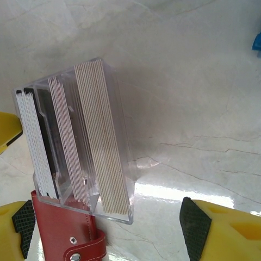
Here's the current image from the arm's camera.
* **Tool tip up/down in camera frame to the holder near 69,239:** down
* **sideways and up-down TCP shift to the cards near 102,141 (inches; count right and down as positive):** -0.1, -0.7
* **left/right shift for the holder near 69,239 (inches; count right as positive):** -1.6
